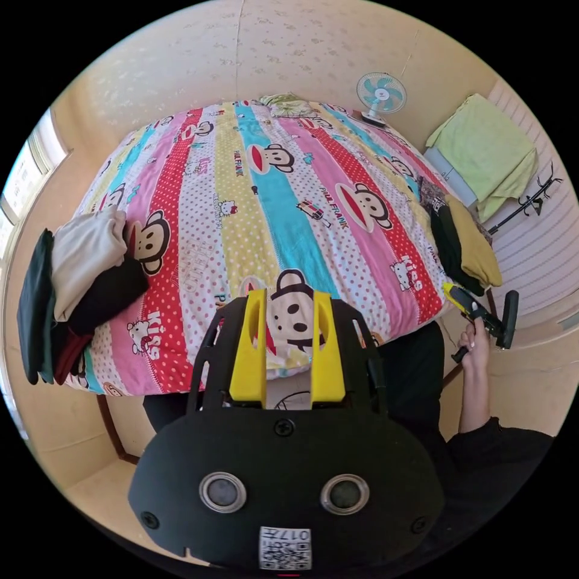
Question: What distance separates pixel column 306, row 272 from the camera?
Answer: Around 374 mm

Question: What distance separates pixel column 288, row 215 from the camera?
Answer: Around 424 mm

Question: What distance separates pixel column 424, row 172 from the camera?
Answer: Around 662 mm

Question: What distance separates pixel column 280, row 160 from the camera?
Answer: Around 502 mm

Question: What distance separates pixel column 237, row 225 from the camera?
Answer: Around 388 mm

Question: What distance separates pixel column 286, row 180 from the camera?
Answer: Around 474 mm

